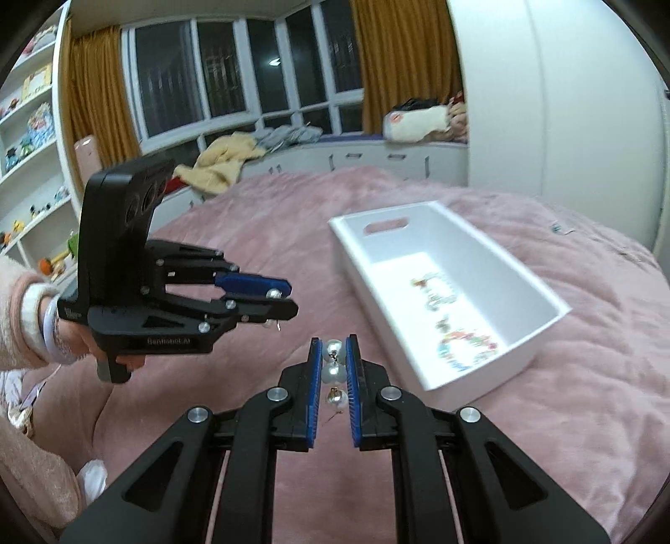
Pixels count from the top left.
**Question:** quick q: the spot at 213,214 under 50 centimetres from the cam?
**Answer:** No.

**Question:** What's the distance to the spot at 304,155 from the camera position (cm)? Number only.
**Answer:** 207

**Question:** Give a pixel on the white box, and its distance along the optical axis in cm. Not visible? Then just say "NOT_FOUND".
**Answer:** 460,377, 16 centimetres

